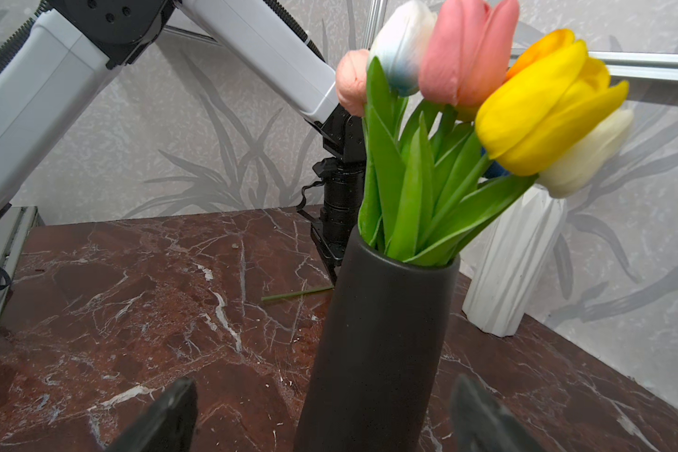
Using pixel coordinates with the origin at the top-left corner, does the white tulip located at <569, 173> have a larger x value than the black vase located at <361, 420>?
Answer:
yes
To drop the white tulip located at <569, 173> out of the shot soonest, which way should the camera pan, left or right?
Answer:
left
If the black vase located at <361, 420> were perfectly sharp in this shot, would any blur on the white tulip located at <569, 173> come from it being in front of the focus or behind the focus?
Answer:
in front of the focus
